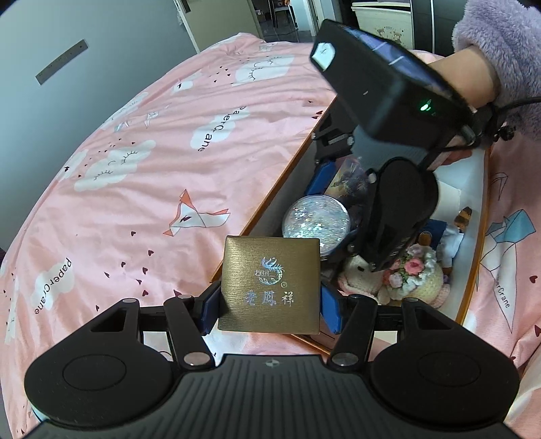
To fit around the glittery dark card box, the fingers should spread 5.6 centimeters.
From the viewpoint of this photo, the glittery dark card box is 14.1 centimeters away.
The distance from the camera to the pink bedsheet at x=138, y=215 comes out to 43.7 centimeters.
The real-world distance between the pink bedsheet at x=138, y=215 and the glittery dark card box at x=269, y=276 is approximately 39.3 centimeters.
